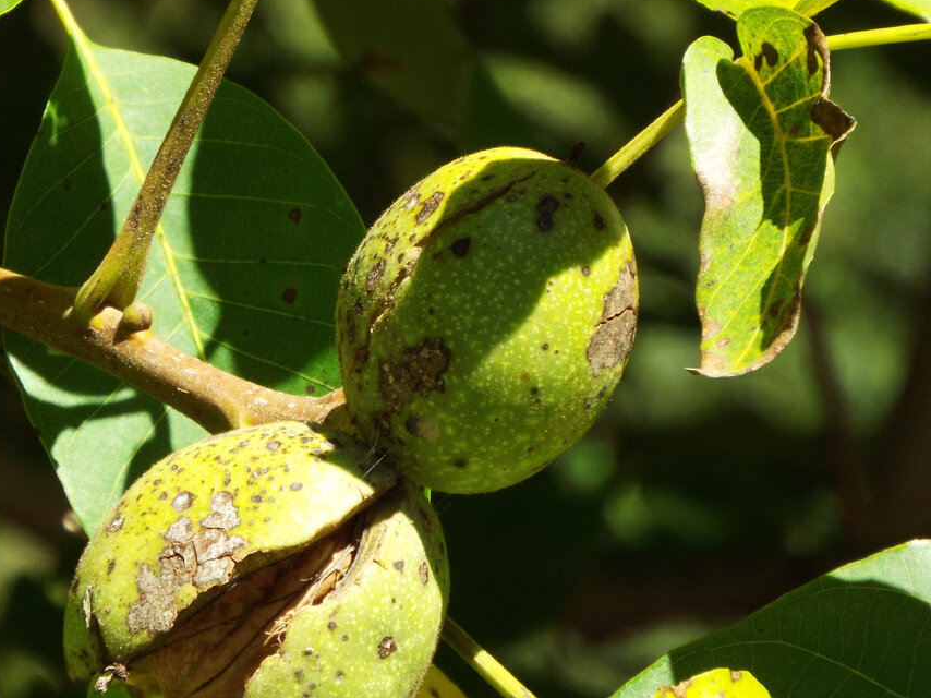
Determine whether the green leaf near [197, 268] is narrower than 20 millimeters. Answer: No.
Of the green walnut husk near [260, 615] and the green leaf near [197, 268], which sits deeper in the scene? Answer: green leaf
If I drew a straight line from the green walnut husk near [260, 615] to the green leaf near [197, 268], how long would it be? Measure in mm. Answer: 68
